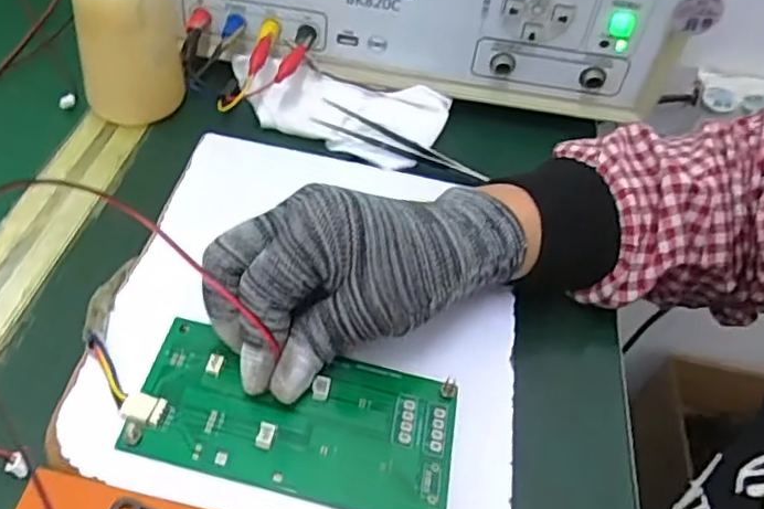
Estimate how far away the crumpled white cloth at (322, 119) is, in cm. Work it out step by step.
Endpoints: (269, 87), (435, 142)
True span ≈ 11.6 cm
Span in pixels = √((435 − 269)² + (142 − 87)²) = 175 px
Focal length ≈ 670 px
Depth = focal length × true span ÷ span in pixels = 670 × 11.6 ÷ 175 = 44.4 cm
